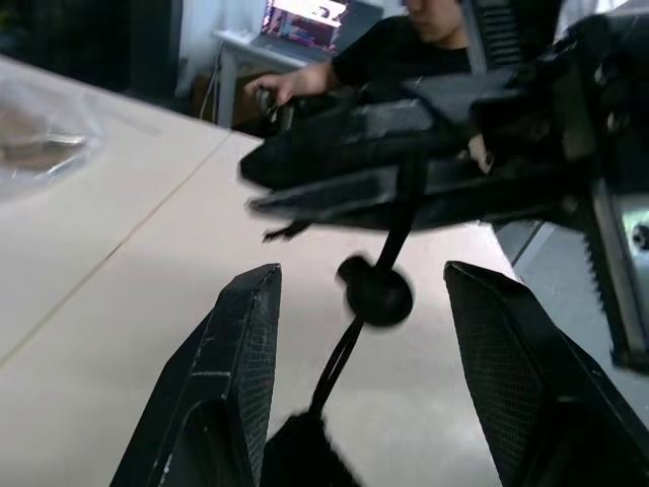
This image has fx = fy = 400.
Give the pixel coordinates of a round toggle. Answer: x=375, y=290
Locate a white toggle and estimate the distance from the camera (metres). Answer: No white toggle in this image.
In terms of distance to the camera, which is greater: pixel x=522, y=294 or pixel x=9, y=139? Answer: Pixel x=9, y=139.
